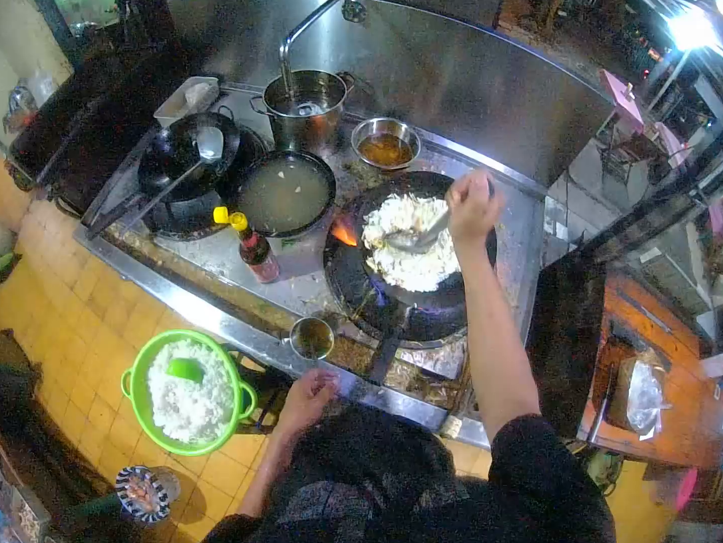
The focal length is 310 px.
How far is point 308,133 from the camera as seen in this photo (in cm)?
88.7

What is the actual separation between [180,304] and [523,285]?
38.55 inches

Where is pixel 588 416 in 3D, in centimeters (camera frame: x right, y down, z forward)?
(60.9, 37.2, 58.3)

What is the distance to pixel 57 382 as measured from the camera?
1.142 meters

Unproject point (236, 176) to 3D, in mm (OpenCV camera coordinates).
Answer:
(-361, -280, 824)

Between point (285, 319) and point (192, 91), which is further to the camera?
point (192, 91)

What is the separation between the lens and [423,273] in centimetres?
78.2

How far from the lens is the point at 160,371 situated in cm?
71.8

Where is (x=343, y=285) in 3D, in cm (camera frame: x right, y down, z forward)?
(-4.4, 3.4, 77.5)

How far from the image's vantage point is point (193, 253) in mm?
810

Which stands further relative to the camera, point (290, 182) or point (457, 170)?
point (457, 170)

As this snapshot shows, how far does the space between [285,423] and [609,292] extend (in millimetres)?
932

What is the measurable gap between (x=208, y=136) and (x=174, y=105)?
31.4 cm

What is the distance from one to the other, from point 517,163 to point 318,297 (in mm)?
821

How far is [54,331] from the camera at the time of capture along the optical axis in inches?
49.75

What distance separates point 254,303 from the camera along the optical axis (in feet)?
2.665

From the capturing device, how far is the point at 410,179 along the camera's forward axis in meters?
0.858

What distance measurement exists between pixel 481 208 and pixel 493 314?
13.5 centimetres

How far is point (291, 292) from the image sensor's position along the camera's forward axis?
786 mm

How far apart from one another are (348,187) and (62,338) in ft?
6.573

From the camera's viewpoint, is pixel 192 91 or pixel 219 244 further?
pixel 192 91
